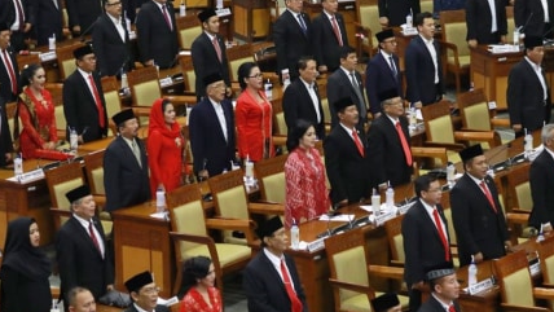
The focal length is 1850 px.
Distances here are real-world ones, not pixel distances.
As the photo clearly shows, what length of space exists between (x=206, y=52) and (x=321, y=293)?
455 cm

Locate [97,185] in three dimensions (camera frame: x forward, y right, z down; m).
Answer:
(16.22, -1.57, 0.26)

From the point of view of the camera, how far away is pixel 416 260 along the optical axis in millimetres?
14041

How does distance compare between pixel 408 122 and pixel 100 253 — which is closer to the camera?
pixel 100 253

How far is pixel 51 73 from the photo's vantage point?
777 inches

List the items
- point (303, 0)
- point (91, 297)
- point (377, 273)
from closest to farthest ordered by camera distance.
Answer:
point (91, 297), point (377, 273), point (303, 0)

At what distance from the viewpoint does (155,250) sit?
15119 mm

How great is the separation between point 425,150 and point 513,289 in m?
3.46

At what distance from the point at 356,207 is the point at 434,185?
1.61 meters

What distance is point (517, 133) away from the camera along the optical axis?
58.6 feet

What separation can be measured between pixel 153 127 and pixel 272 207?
4.17 ft

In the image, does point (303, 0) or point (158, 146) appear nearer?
point (158, 146)

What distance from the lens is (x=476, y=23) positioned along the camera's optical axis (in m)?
20.1

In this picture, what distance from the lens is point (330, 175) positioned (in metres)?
15.7

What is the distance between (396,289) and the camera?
1502 cm

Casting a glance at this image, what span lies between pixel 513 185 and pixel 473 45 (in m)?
4.14

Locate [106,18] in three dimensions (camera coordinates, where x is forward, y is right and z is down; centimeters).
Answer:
(1925, -176, -142)

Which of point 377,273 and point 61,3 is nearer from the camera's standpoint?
point 377,273

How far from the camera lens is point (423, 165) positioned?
1774cm

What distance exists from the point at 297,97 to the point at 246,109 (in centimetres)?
95

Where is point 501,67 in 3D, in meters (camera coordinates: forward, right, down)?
(19.65, 2.38, -0.93)

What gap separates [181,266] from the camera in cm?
1487

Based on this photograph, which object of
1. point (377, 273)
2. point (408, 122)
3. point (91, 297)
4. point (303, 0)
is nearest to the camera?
point (91, 297)
